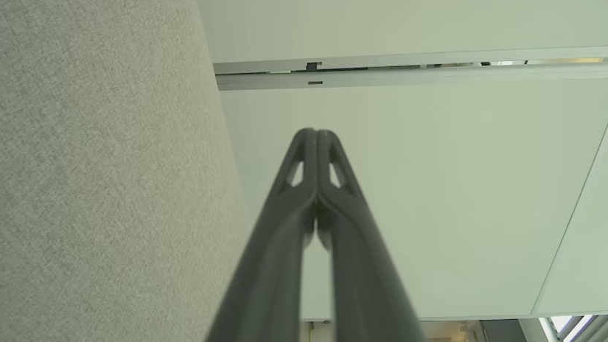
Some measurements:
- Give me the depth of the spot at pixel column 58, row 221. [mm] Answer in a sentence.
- The estimated depth of the spot at pixel column 58, row 221 from the camera is 200 mm.
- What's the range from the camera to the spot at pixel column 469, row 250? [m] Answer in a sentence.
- The spot at pixel column 469, row 250 sits 1.186 m from the camera.
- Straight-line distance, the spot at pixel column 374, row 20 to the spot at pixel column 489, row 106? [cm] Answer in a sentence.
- Taking depth into account, the spot at pixel column 374, row 20 and the spot at pixel column 489, row 106 are 36.4 cm apart.
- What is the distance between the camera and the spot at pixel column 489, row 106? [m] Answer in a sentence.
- The camera is separated from the spot at pixel column 489, row 106 by 0.859 m.
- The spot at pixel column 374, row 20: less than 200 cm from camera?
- yes
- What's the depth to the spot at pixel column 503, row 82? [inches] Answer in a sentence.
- The distance from the camera to the spot at pixel column 503, row 82 is 32.1 in.
